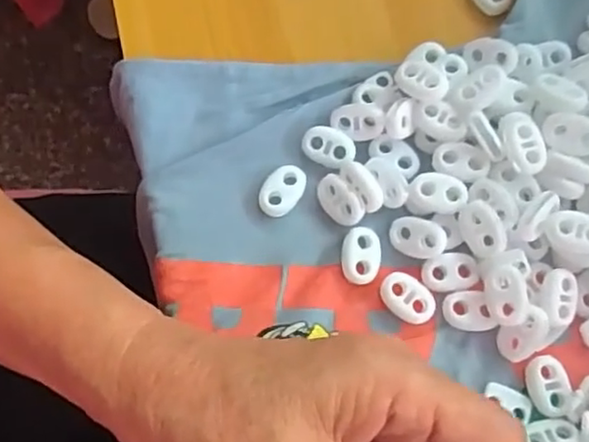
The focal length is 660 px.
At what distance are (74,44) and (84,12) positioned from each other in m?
0.047

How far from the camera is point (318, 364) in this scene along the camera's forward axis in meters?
0.195

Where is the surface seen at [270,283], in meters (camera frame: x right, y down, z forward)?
(-0.010, 0.025, 0.263)

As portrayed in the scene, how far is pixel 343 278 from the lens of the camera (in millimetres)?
261

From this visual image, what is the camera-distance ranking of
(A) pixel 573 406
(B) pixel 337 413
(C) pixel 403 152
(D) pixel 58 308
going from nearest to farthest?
(B) pixel 337 413, (D) pixel 58 308, (A) pixel 573 406, (C) pixel 403 152

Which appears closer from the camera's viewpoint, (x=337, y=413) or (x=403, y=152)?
(x=337, y=413)

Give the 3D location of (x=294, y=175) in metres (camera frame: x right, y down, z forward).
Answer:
(0.000, -0.019, 0.270)

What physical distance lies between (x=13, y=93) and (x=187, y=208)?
0.694m

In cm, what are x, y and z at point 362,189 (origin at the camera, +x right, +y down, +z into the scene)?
(2.7, -1.3, 26.4)

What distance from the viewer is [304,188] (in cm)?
27.1

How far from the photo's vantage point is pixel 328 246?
0.874 feet

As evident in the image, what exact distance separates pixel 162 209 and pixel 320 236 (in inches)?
2.61

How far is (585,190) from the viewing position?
0.851 ft

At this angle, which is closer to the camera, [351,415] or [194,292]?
[351,415]

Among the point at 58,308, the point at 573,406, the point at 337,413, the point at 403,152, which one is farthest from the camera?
the point at 403,152

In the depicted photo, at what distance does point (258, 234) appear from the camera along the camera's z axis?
26.9cm

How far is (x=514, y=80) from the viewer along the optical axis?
27.0 centimetres

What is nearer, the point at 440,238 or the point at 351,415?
the point at 351,415

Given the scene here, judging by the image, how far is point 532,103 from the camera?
0.271 metres

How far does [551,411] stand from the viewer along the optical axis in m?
0.247

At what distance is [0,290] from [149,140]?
90 mm

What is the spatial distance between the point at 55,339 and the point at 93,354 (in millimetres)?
17

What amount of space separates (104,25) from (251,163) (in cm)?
70.6
